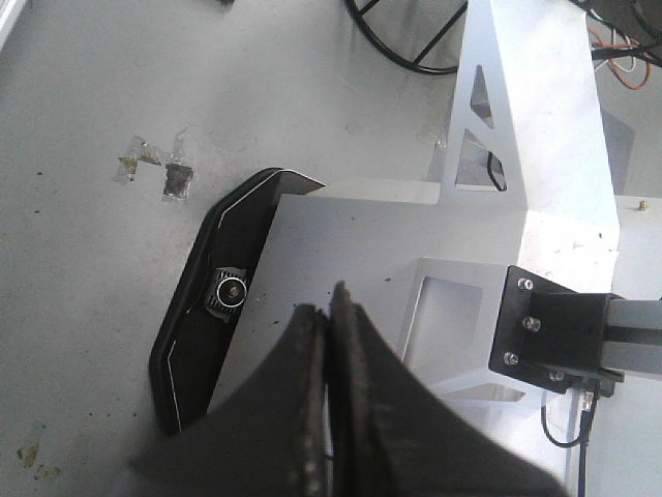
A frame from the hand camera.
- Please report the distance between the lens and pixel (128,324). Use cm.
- about 91.1 centimetres
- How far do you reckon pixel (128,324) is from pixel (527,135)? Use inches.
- about 29.6 inches
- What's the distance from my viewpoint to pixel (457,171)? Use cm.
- about 54.5 centimetres
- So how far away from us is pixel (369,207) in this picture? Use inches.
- about 26.6 inches
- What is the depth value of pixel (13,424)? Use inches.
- about 32.5 inches
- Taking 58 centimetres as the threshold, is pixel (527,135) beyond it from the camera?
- no
